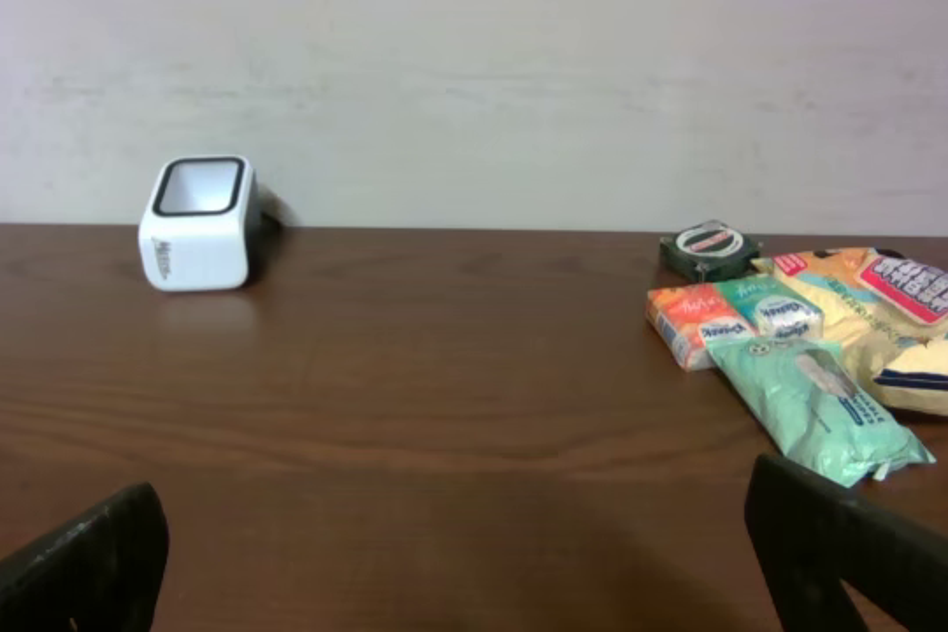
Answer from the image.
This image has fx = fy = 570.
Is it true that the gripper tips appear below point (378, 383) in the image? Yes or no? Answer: Yes.
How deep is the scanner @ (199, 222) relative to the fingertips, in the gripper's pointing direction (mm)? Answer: It's 382mm.
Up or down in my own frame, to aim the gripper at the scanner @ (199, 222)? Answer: Move down.
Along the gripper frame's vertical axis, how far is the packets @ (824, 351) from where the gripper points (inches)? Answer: It's 4.0in down.
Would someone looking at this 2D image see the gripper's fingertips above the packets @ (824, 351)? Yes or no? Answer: No.
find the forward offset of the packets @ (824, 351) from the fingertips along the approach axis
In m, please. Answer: The packets @ (824, 351) is 0.250m ahead.
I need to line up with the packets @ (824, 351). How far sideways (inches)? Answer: Just about 9.6in right.
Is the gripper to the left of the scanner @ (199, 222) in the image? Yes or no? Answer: no
